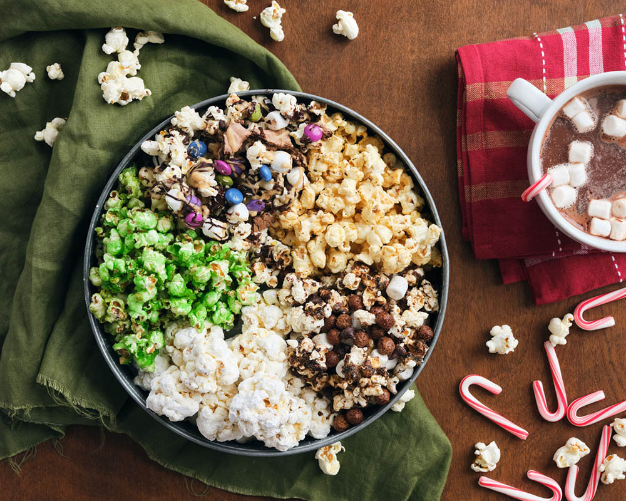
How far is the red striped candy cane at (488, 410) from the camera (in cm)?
77.3
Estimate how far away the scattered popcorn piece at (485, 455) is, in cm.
77.4
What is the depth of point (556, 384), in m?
0.775
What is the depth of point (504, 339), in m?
0.766
